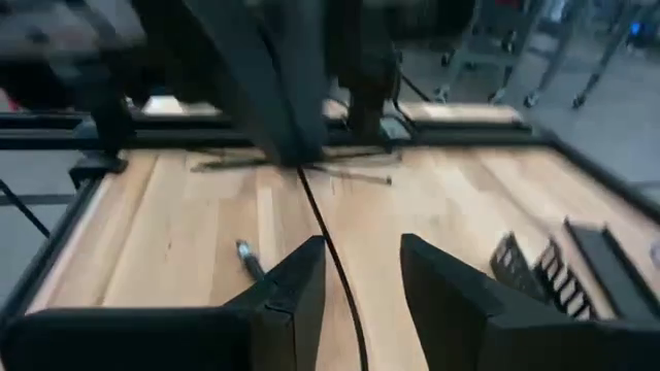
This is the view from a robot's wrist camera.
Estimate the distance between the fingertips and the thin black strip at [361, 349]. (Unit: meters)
0.199 m
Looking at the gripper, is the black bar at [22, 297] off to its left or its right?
Left
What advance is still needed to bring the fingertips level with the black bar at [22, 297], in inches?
5.0 in
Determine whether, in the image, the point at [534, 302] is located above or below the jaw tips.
Below
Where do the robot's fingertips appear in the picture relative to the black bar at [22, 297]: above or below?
Above
